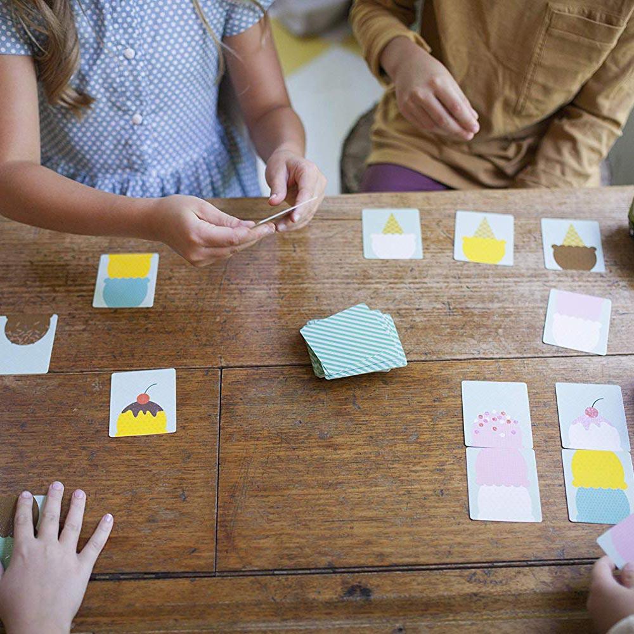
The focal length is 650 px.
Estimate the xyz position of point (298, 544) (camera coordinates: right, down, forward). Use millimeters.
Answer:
(-22, 273, 773)

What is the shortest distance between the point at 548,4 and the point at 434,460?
2.86 feet

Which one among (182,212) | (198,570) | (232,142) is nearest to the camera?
(198,570)

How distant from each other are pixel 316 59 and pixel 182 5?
1.66 metres

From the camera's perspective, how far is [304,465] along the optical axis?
0.83 metres

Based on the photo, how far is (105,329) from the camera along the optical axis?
951 mm

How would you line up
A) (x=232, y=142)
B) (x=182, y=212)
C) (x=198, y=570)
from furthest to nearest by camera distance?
(x=232, y=142) → (x=182, y=212) → (x=198, y=570)

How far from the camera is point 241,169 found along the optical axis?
1.45 meters

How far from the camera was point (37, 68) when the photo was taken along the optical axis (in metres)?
1.11

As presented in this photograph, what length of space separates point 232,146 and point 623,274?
85 centimetres

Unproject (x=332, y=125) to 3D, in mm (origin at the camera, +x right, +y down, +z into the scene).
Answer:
(60, -742, 2500)

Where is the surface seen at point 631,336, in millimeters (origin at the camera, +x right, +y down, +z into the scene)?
(459, 28, 941)

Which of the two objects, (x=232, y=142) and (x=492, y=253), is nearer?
(x=492, y=253)

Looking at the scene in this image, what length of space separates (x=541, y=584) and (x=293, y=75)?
231 centimetres

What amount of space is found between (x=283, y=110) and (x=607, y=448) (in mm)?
846

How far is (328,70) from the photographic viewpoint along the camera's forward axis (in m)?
2.65

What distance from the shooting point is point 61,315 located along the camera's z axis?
0.96m

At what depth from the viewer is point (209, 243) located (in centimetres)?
92

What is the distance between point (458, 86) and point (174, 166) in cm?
58

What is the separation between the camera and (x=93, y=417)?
87 centimetres

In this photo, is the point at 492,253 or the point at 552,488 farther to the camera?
the point at 492,253

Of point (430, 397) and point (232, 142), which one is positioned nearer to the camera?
point (430, 397)

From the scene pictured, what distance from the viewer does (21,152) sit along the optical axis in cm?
106
